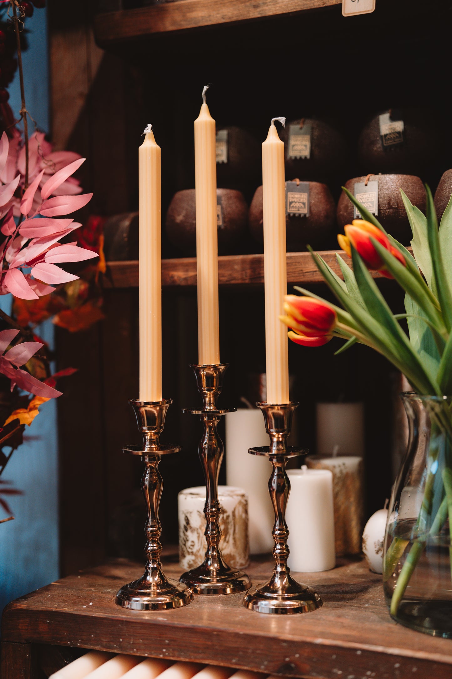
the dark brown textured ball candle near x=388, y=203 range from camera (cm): 93.5
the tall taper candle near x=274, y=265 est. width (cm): 1.8
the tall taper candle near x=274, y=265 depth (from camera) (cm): 84.5
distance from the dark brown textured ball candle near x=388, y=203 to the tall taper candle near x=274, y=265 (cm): 16.4
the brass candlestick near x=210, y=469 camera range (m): 0.904
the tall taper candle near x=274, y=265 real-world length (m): 0.256
